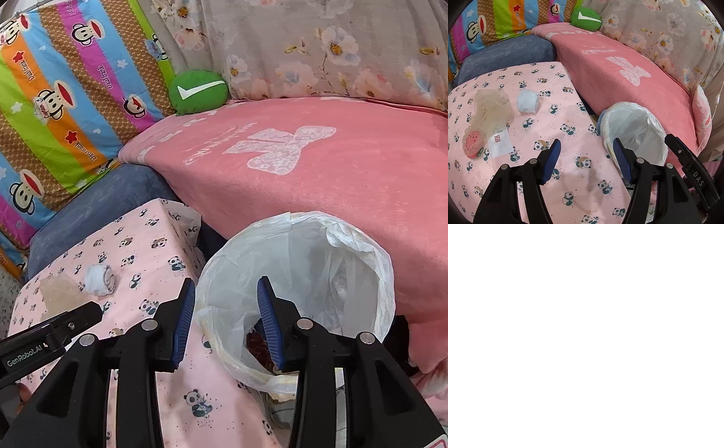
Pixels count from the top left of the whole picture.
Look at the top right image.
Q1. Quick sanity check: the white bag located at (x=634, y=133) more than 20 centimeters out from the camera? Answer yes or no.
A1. yes

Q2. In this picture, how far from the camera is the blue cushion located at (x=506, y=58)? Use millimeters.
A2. Looks like 433 millimeters.

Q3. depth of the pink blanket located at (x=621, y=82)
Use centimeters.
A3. Roughly 40.4 centimeters.

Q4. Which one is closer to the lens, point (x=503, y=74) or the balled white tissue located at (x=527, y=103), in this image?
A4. The balled white tissue located at (x=527, y=103) sits closer.

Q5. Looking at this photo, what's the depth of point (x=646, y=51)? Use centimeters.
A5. Around 76.4 centimeters.

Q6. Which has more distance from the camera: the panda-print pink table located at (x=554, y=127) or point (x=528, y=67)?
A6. Point (x=528, y=67) lies farther out.

